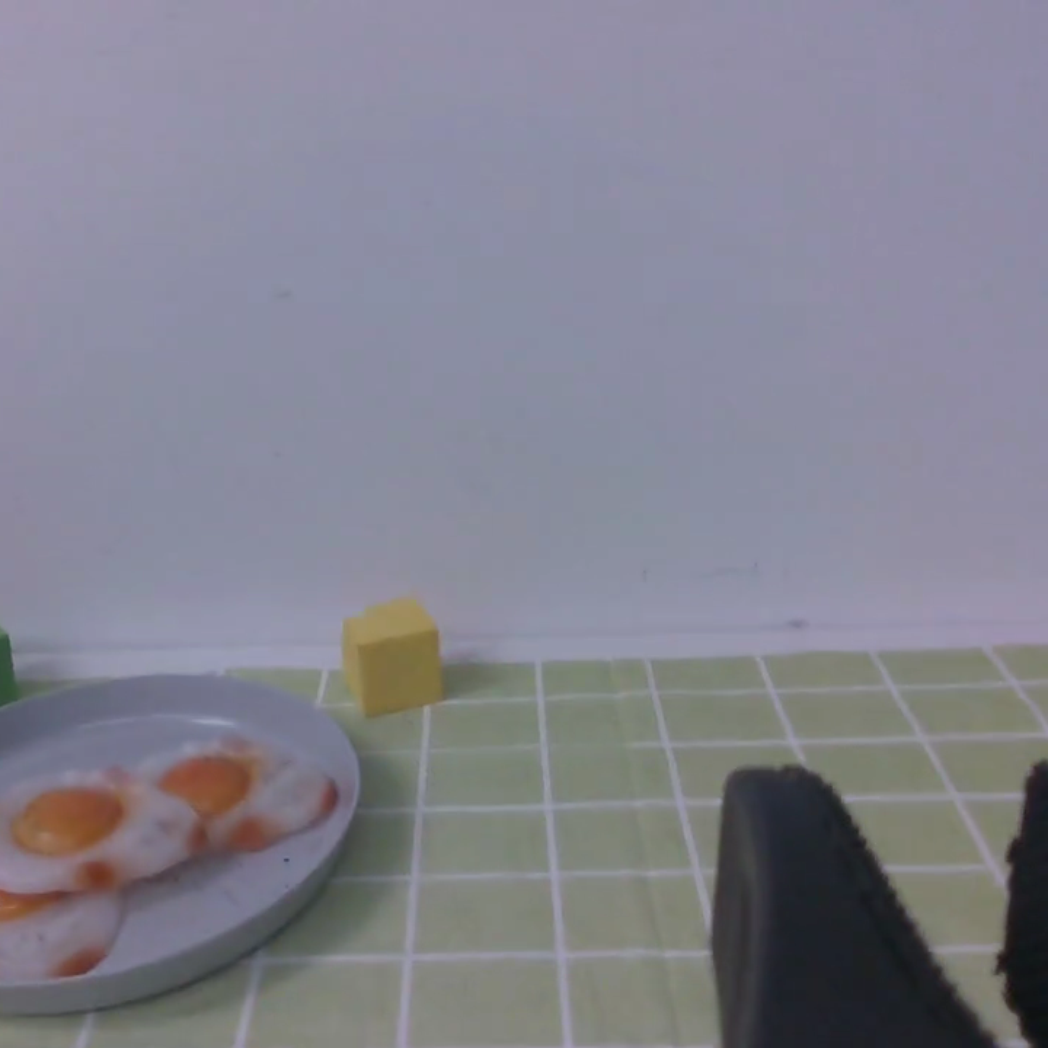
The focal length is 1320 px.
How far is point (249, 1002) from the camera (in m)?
0.404
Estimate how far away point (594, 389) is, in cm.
56.4
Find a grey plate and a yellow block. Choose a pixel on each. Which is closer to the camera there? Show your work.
Grey plate: at (219, 904), depth ≈ 44.4 cm
Yellow block: at (393, 638), depth ≈ 54.3 cm
Depths: 44.4 < 54.3
Closer: grey plate
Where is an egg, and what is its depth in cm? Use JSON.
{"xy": [5, 936], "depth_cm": 42.8}
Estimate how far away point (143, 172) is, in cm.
54.4
